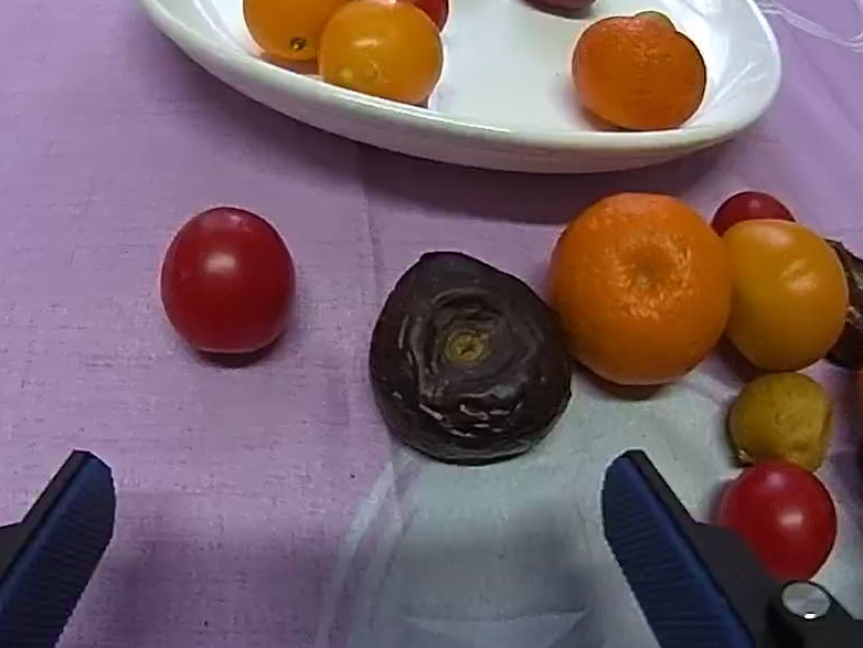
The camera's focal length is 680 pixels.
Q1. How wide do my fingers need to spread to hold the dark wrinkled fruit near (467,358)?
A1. 1.8 inches

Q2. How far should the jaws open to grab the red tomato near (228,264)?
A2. 1.2 inches

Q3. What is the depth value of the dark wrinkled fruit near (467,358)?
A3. 5.6 inches

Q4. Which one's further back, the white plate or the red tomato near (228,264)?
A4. the white plate

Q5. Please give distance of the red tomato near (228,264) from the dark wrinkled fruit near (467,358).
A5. 2.1 inches

